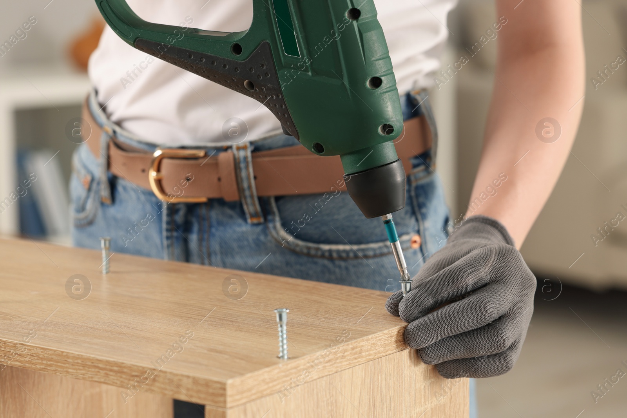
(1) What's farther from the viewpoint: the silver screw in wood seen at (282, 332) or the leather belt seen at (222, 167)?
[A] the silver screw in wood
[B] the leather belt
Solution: B
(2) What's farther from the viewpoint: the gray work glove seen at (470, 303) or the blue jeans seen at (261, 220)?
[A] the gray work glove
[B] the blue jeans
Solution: B
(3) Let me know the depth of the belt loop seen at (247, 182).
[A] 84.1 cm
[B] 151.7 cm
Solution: A
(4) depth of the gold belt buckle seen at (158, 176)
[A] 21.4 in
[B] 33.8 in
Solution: B
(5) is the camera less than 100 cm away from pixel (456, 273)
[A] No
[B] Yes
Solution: B
